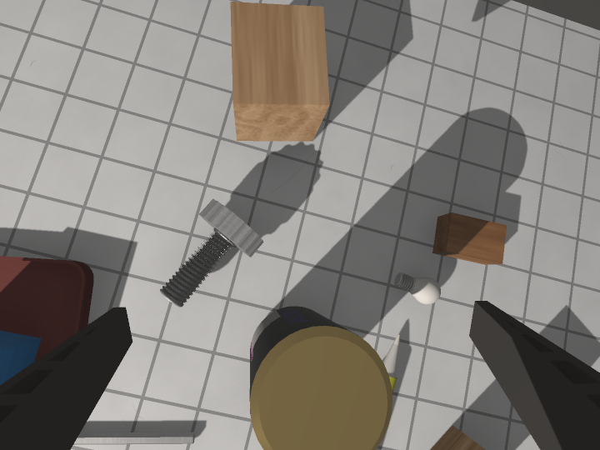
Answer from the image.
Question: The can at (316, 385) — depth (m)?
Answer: The z-distance from the camera to the can at (316, 385) is 0.164 m.

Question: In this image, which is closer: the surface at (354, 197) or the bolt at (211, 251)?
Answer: Depth-wise, of the surface at (354, 197) and the bolt at (211, 251), the nearer is the bolt at (211, 251).

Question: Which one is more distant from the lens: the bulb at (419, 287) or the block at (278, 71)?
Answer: Of the two, the bulb at (419, 287) and the block at (278, 71), the farther is the bulb.

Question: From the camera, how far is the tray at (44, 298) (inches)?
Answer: The tray at (44, 298) is at a depth of 10.3 in.

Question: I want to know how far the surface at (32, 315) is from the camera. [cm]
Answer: The estimated depth of the surface at (32, 315) from the camera is 26.0 cm.

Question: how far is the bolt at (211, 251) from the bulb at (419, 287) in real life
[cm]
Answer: The vector from the bulb at (419, 287) to the bolt at (211, 251) has a length of 16.0 cm.

